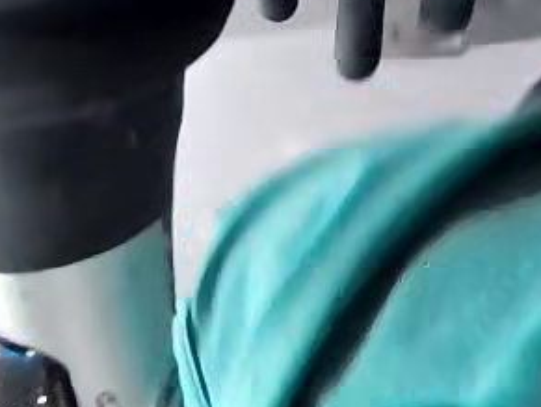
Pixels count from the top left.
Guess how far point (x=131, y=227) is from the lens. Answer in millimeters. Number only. 69
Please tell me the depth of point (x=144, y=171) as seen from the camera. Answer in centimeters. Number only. 6
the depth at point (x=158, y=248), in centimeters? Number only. 8
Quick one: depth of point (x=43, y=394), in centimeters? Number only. 8
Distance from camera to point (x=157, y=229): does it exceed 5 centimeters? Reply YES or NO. YES
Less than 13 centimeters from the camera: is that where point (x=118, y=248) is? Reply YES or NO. YES
